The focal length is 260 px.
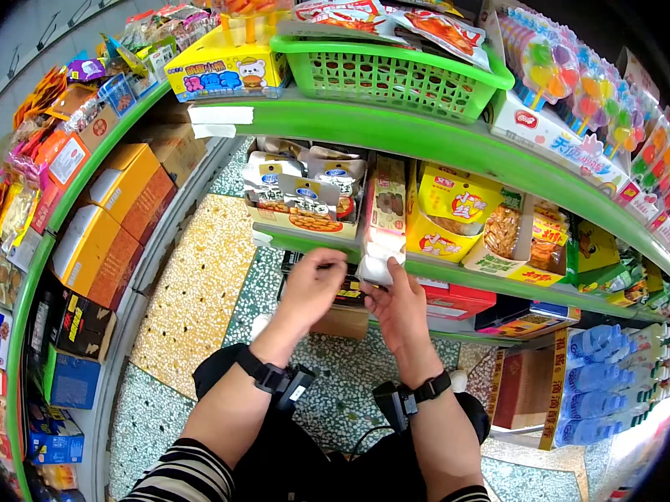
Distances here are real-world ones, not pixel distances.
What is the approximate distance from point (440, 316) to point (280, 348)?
0.514 metres

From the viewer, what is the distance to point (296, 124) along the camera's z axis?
0.760 feet

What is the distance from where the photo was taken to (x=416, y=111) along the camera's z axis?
0.619 feet

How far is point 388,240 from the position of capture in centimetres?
38.3

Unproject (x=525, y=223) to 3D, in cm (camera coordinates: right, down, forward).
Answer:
(34.3, -4.9, 36.7)

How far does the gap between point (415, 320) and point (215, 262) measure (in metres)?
0.839

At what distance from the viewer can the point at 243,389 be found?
0.846 ft

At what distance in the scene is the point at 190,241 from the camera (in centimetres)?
95.3

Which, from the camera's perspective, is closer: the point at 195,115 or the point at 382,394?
the point at 195,115

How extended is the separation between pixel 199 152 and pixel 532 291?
121.2 cm

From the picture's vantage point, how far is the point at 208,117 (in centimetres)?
21.7

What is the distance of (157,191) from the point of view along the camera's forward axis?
77.2 centimetres

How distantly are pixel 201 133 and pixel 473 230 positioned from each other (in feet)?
1.248

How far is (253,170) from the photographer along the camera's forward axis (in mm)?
360

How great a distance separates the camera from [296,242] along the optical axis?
0.455 meters

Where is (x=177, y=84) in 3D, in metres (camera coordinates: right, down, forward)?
(-0.159, -0.173, 0.187)

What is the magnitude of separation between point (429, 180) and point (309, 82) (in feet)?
0.629

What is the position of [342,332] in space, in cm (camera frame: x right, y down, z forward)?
(2.5, 26.7, 81.5)

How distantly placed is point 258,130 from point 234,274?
0.762m
